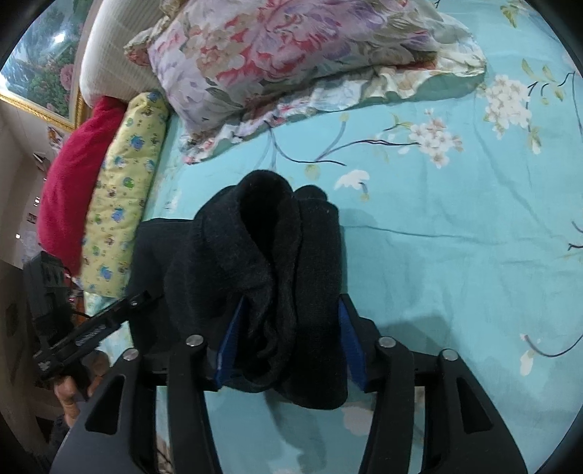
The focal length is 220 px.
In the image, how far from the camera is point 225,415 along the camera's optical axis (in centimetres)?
17.6

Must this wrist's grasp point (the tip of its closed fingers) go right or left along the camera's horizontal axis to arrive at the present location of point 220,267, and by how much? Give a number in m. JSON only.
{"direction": "left", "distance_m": 0.037}

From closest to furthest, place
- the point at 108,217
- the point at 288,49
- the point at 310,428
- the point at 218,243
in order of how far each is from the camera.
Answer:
the point at 218,243
the point at 310,428
the point at 288,49
the point at 108,217

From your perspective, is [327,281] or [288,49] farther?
[288,49]

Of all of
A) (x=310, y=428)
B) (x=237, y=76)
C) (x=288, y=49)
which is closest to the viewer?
(x=310, y=428)

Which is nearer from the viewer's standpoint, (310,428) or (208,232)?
(208,232)

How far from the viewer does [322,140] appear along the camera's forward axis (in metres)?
0.19

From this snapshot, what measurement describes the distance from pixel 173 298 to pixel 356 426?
16.6 cm

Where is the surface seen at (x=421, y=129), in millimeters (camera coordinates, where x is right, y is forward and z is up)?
(103, 138, 86)

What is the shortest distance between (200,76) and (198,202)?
0.17 meters

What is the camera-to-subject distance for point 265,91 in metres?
0.21

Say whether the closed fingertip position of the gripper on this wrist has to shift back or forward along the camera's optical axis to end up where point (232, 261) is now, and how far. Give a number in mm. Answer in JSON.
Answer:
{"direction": "back", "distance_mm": 21}

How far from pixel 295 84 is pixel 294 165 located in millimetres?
100

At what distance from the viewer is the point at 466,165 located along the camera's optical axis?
114 millimetres

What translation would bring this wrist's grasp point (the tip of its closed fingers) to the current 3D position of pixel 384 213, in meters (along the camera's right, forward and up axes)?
(0.064, 0.015, 0.055)

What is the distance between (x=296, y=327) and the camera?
0.348ft

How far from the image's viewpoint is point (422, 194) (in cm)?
13.1

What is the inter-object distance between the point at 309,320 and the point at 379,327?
0.05 metres

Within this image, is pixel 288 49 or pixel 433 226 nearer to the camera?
pixel 433 226

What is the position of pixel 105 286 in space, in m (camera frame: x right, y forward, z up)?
(-0.421, 0.377, -0.107)

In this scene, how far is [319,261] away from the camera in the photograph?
0.12m

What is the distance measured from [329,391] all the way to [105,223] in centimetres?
52.5

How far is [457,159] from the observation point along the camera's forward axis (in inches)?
4.68

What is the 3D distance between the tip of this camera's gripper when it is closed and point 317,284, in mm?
25

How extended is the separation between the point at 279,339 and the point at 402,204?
4.54 inches

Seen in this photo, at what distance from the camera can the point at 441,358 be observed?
62 millimetres

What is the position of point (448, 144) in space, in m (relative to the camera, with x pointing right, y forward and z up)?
(0.117, 0.124, 0.071)
